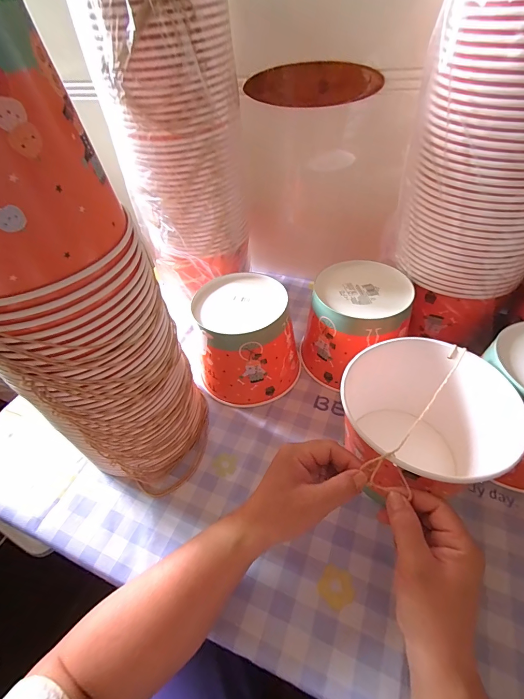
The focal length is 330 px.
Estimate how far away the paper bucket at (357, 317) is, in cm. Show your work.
Edge pixels: (338, 263), (338, 390)
Physical span ≈ 18.8 cm
Span in the image = 390 − 263 = 127 px
Distance from the camera = focal length × physical span ÷ span in the image = 330 × 18.8 ÷ 127 = 48.9 cm
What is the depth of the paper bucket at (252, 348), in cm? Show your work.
Edge pixels: (246, 272), (246, 407)
Physical span ≈ 19.6 cm
Span in the image = 407 − 272 = 135 px
Distance from the camera = focal length × physical span ÷ span in the image = 330 × 19.6 ÷ 135 = 47.9 cm
